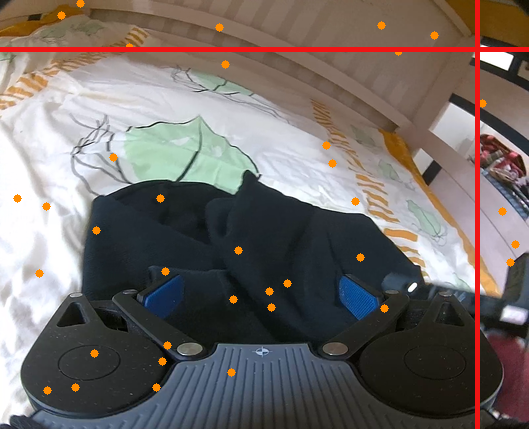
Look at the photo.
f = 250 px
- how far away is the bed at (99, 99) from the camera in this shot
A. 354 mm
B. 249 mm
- A
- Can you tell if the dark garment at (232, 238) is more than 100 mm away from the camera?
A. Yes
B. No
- A
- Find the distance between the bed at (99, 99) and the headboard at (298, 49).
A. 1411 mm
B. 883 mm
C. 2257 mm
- B
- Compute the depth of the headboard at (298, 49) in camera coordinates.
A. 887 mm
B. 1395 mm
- A
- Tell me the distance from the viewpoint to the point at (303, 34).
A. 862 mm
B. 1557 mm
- A
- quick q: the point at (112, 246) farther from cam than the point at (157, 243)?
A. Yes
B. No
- B
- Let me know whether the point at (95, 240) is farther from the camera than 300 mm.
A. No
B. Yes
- A
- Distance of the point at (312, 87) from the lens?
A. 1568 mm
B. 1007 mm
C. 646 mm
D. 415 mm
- B
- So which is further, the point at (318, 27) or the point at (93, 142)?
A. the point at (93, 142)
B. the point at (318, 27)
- B
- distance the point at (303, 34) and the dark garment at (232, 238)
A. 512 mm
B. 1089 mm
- B
